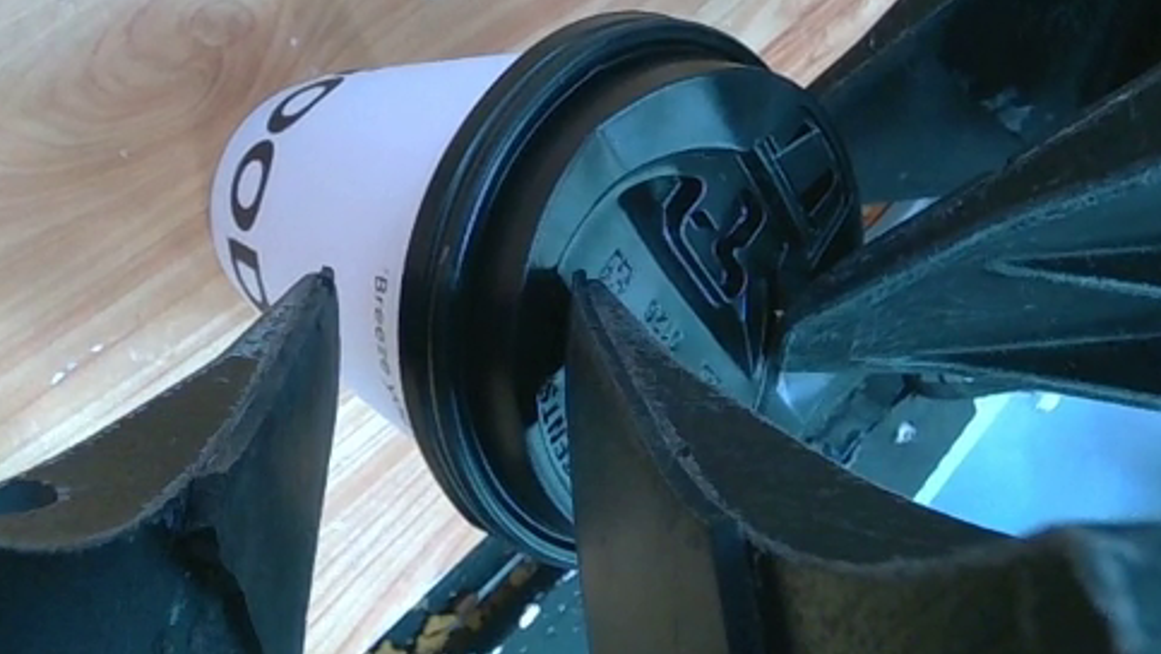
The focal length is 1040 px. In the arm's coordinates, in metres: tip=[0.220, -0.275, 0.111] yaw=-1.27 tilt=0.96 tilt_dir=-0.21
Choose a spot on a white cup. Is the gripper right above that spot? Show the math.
White cup: pixel (330, 157)
Where the gripper would land: (448, 300)
Gap right in the picture: about 0.006 m (measured parallel to the ground, though from here the point appears left of the landing spot)
Gap up in the picture: about 0.017 m
Picture right, in the arm's axes = (cos(yaw), sin(yaw)) = (cos(-1.27), sin(-1.27)) = (0.296, -0.955)
Picture up, in the arm's axes = (-sin(yaw), cos(yaw)) = (0.955, 0.296)
Move = gap right * picture right + gap up * picture up = 0.006 * (0.296, -0.955) + 0.017 * (0.955, 0.296) = (0.018, -0.001) m
Target = tip + move = (0.220, -0.275) + (0.018, -0.001) = (0.238, -0.276) m
Distance to move = sqrt(0.018^2 + (-0.001)^2) = 0.018 m
Lined up (within 0.02 m)? 0.018 < 0.02, so yes
